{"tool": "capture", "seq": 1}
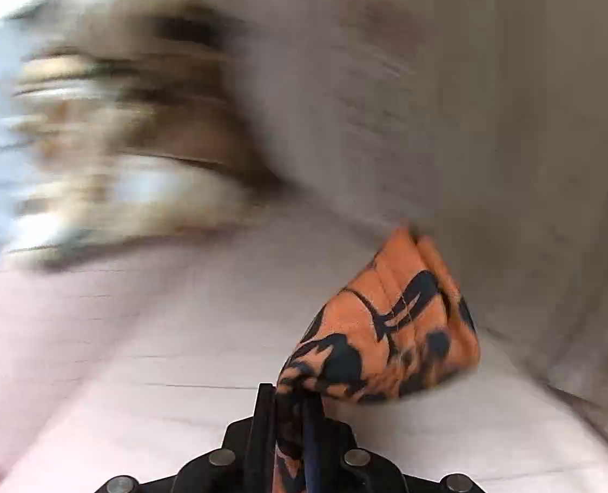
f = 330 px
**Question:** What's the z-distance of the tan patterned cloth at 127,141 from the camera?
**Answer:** 38 cm

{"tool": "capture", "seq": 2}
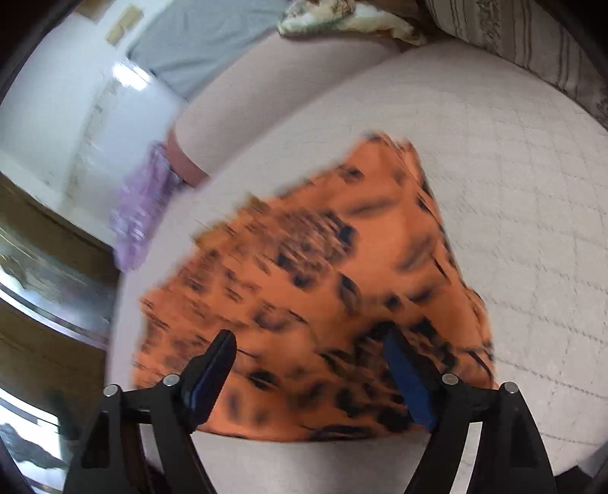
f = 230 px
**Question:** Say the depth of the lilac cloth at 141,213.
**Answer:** 61 cm

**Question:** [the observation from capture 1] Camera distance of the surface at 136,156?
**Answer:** 40 cm

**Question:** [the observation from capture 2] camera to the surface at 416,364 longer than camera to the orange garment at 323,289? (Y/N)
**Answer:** N

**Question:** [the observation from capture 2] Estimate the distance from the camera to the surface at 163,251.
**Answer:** 52 cm

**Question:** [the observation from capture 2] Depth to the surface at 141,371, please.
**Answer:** 29 cm

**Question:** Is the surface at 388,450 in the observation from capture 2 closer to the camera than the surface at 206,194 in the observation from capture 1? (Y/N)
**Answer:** Y

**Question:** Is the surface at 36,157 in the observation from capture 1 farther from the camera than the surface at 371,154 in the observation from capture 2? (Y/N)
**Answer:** Y

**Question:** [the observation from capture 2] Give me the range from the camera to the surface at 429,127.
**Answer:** 20 cm

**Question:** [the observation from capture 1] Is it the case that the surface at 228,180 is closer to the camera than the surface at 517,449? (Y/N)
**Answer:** N

